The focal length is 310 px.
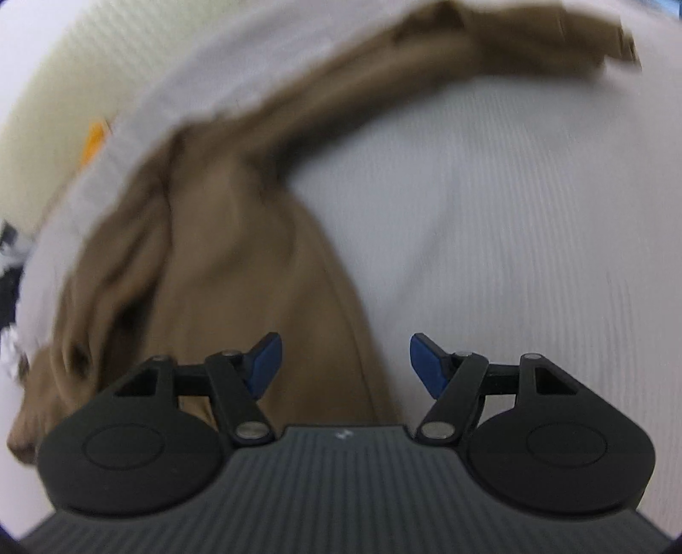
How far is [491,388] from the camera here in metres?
0.08

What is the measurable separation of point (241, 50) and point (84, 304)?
0.56 m

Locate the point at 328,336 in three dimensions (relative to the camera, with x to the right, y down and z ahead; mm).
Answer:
(-12, 47, 211)

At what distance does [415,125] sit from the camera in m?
0.30

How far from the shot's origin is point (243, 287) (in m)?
0.26

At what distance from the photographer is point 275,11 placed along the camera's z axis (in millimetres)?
489

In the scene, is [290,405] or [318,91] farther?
[318,91]

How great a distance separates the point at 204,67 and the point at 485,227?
0.63 m

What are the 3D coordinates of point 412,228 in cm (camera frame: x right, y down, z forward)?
(5.0, -2.9, 23.9)

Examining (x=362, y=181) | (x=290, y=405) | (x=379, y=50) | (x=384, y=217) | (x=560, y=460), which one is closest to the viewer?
(x=560, y=460)

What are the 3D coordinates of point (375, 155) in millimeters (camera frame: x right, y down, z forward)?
(29, -112, 308)

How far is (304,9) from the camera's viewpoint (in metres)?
0.50

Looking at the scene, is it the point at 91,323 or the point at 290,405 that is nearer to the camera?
the point at 290,405

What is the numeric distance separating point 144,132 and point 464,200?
644mm

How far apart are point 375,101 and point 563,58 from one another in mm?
223

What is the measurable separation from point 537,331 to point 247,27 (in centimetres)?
70.4

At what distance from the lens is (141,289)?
1.047ft

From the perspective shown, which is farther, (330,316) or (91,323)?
(91,323)

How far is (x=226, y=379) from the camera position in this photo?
78mm

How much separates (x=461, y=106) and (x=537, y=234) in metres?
0.17

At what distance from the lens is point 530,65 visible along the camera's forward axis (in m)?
0.25

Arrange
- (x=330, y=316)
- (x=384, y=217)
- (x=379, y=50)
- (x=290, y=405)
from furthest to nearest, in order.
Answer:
(x=379, y=50) → (x=384, y=217) → (x=330, y=316) → (x=290, y=405)

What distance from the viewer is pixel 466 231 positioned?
0.21m
